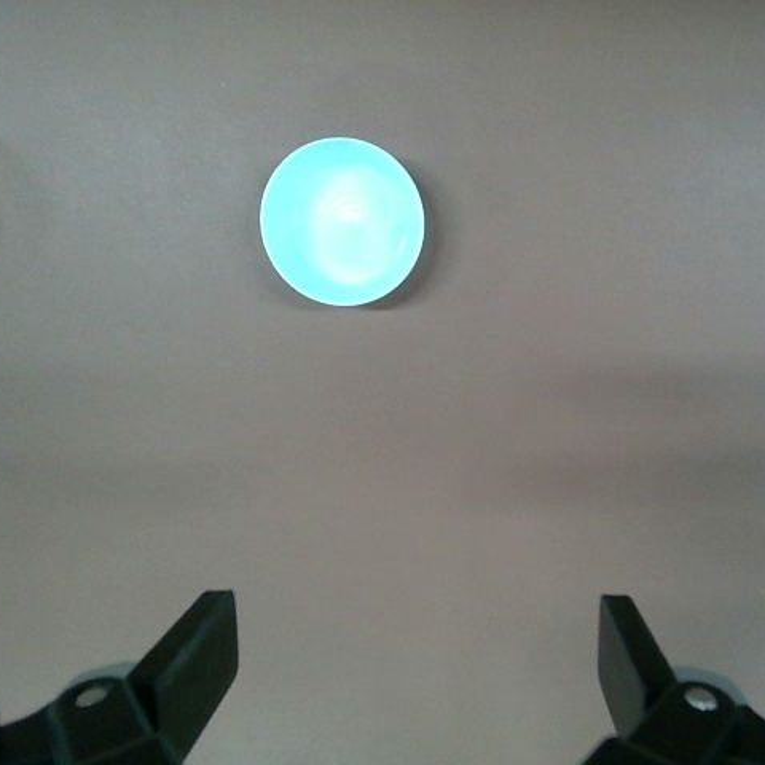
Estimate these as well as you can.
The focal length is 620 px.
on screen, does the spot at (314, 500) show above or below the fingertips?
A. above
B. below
A.
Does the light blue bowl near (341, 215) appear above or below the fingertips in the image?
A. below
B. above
B.
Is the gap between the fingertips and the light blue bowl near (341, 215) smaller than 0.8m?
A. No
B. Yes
B.
